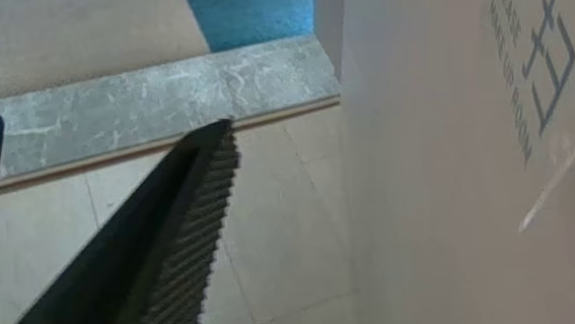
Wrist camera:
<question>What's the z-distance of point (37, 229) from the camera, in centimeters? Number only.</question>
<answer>128.0</answer>
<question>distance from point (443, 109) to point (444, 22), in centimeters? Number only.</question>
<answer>6.8</answer>
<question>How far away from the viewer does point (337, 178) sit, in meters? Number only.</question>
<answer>1.343</answer>
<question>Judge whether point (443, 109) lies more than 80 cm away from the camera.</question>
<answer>no</answer>
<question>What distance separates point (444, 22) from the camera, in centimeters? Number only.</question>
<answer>50.5</answer>
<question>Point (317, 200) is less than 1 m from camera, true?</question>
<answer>no</answer>
